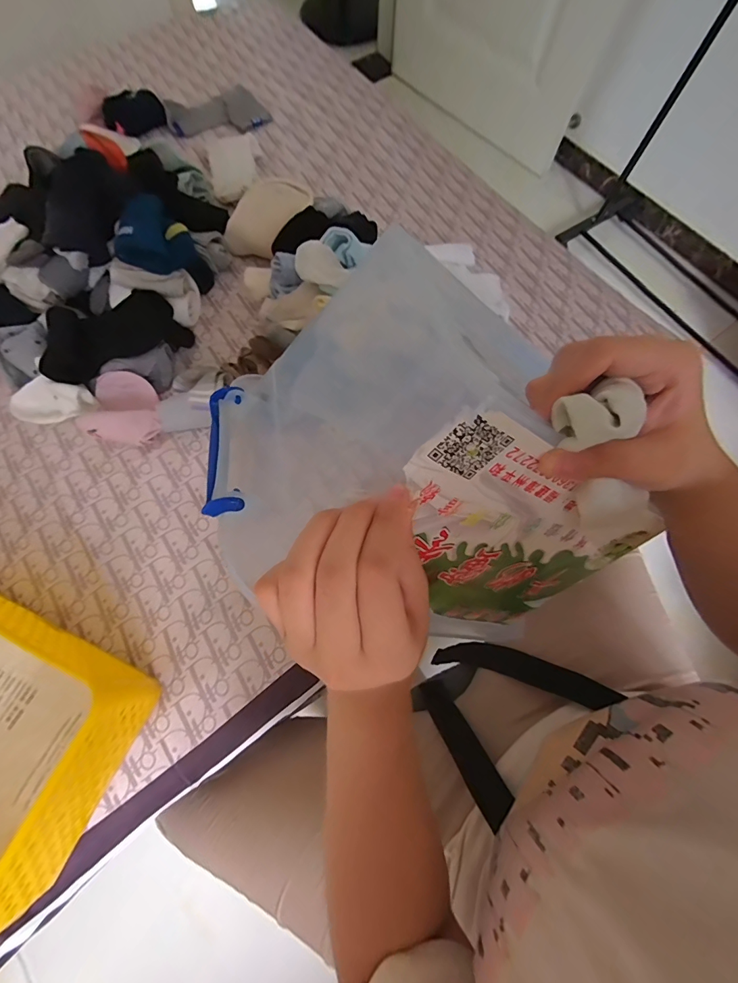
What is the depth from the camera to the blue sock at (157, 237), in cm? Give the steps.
Opposite edges: (113, 237), (214, 277)
Physical span across the view ~ 14.1 cm
Span in the image = sqrt((214 - 113)**2 + (277 - 237)**2) = 109 px
Focal length ~ 410 px
Distance = focal length * physical span / span in the image = 410 * 14.1 / 109 = 53.0 cm
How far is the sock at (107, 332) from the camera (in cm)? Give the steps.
Opposite edges: (39, 366), (195, 336)
Physical span across the view ~ 19.9 cm
Span in the image = sqrt((195 - 39)**2 + (366 - 336)**2) = 159 px
Distance = focal length * physical span / span in the image = 410 * 19.9 / 159 = 51.3 cm
